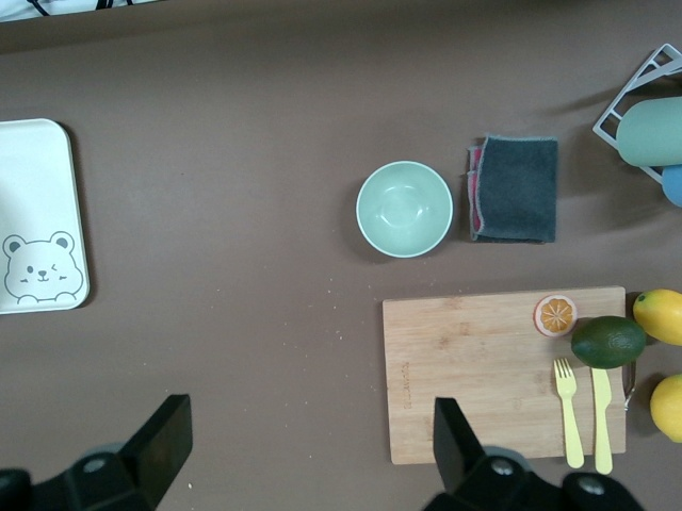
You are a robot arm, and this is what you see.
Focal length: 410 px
<question>In this picture, how far from the camera is the point at (173,235)? Give it in cm.</question>
<answer>58.3cm</answer>
<question>What is the depth value of the point at (433,398)? Give it in cm.</question>
<answer>57.6cm</answer>
<question>What's the distance from my viewpoint to the point at (419,136)? Give it in cm.</question>
<answer>56.0cm</answer>
<question>distance camera the point at (125,397)
Give it in cm.</question>
<answer>60.4cm</answer>
